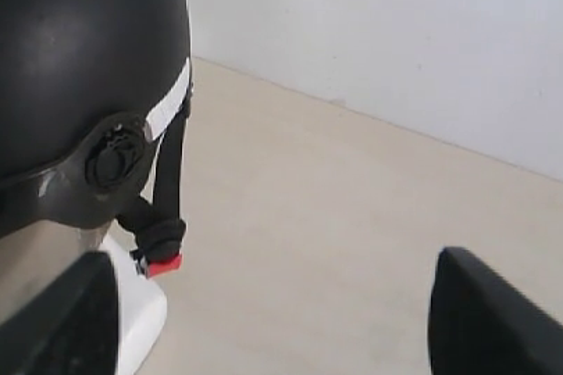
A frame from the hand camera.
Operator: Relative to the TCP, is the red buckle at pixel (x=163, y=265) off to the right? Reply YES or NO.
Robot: NO
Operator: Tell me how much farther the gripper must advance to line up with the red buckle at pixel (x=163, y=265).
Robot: 28.6 cm along the approach axis.
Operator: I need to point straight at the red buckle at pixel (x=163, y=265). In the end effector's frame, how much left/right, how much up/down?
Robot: It's 7.2 cm left and 18.1 cm down.
